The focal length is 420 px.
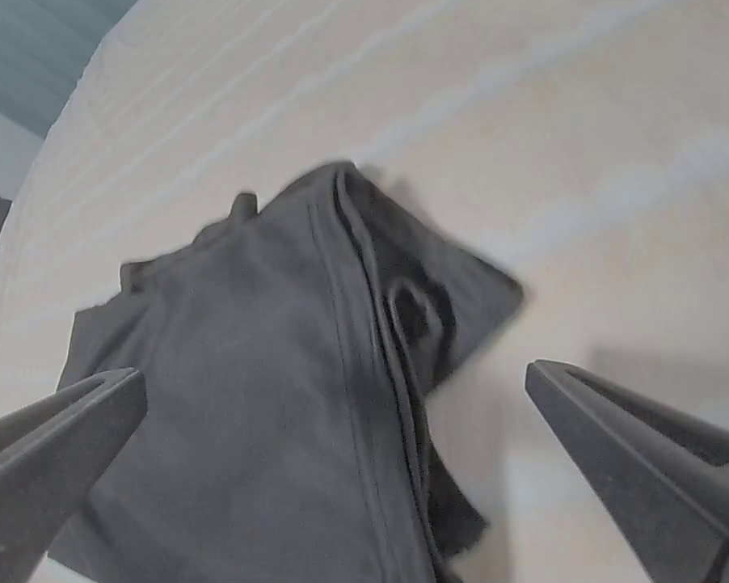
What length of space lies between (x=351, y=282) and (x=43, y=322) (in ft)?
1.539

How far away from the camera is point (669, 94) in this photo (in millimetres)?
121

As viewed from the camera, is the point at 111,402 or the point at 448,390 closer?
the point at 111,402

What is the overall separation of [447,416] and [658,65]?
0.487ft

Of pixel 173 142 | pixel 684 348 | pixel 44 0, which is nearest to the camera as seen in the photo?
pixel 684 348

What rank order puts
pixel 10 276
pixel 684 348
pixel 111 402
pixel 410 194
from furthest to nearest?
pixel 10 276 → pixel 410 194 → pixel 684 348 → pixel 111 402

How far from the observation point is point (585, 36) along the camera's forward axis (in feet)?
0.477

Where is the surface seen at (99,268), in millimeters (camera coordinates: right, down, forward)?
(-258, -10, 368)

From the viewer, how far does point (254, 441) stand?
16.1cm

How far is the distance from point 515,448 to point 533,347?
0.105ft

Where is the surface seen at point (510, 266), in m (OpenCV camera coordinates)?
(0.052, -0.007, 0.147)

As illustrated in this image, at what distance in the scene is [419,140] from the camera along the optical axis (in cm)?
18.5

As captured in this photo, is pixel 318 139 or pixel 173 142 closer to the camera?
pixel 318 139

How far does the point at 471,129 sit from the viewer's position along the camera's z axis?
0.170 metres

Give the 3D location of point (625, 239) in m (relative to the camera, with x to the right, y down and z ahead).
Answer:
(0.084, -0.012, 0.125)

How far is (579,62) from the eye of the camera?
5.71 inches

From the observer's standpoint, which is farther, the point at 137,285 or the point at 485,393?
the point at 137,285

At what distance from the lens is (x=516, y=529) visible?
123 mm

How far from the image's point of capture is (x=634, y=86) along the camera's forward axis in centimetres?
13.0

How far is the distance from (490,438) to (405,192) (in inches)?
4.12

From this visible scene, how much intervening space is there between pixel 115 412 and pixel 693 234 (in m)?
0.162

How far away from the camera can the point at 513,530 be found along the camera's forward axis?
4.85 inches

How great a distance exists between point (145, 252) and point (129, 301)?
0.269 feet
